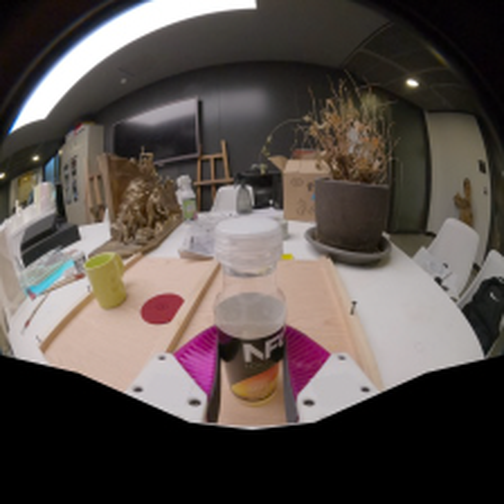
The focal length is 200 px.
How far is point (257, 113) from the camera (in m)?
2.06
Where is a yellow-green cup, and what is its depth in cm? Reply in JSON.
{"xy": [106, 271], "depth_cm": 29.4}
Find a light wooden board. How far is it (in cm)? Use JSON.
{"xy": [109, 347], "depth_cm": 21.9}
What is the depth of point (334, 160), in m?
0.48
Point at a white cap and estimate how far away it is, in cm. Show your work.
Position in the image: (241, 244)
Edge pixels: (214, 244), (282, 244)
Apparent size = 282 - 214 = 68 px
Real size ~ 3.3 cm
Distance = focal length * real size / apparent size = 200 * 3.3 / 68 = 9.7 cm
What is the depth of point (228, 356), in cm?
11.8
